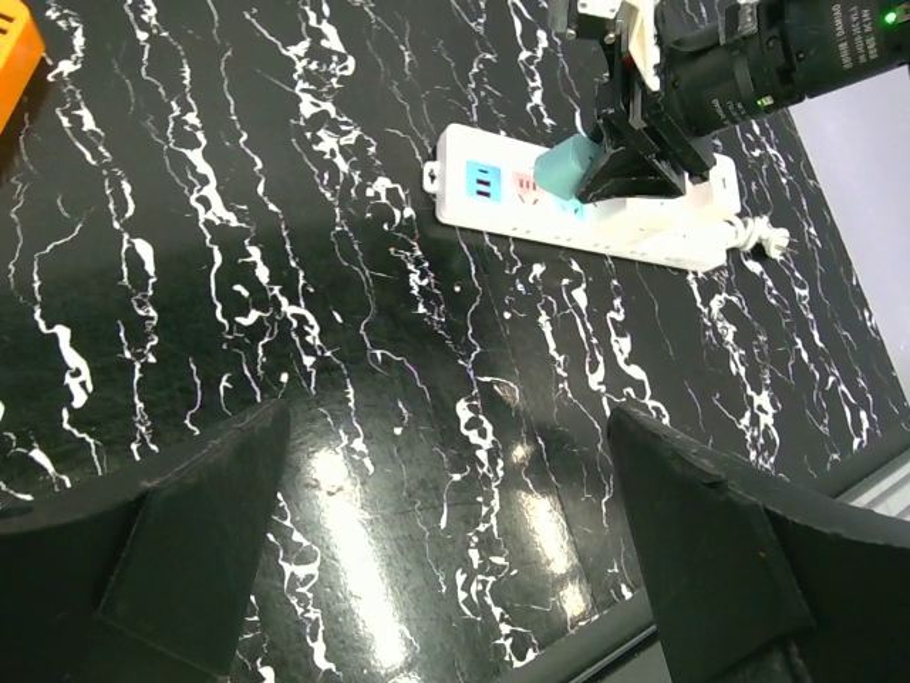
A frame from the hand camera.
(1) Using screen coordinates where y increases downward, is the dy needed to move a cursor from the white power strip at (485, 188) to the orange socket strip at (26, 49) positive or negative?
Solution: negative
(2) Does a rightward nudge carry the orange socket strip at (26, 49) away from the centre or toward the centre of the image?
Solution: toward the centre
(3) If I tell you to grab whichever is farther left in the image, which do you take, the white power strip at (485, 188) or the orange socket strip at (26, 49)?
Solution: the orange socket strip
